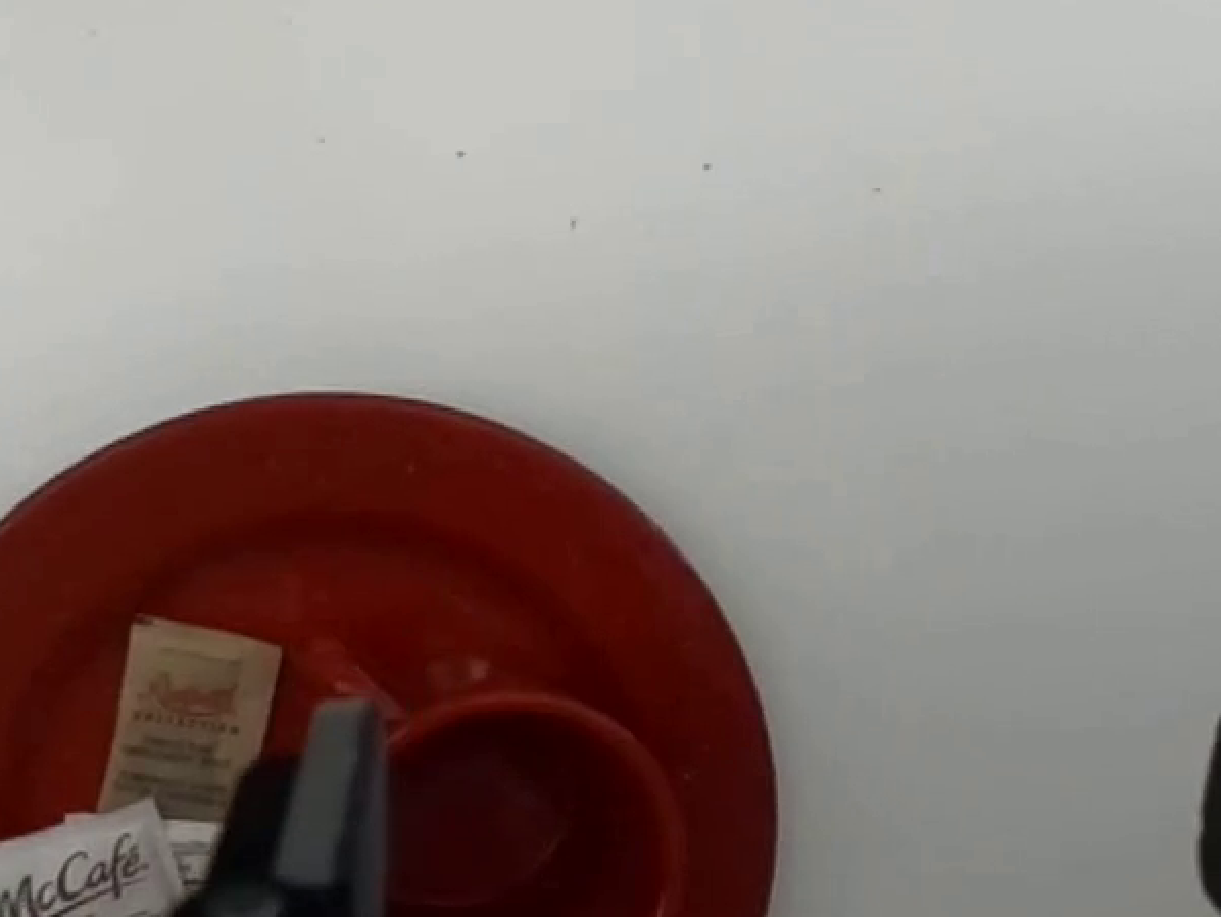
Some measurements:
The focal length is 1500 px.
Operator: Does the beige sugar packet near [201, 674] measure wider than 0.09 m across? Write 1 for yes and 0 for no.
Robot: 0
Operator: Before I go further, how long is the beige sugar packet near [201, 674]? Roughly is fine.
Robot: about 0.06 m
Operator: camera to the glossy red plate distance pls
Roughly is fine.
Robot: about 0.42 m
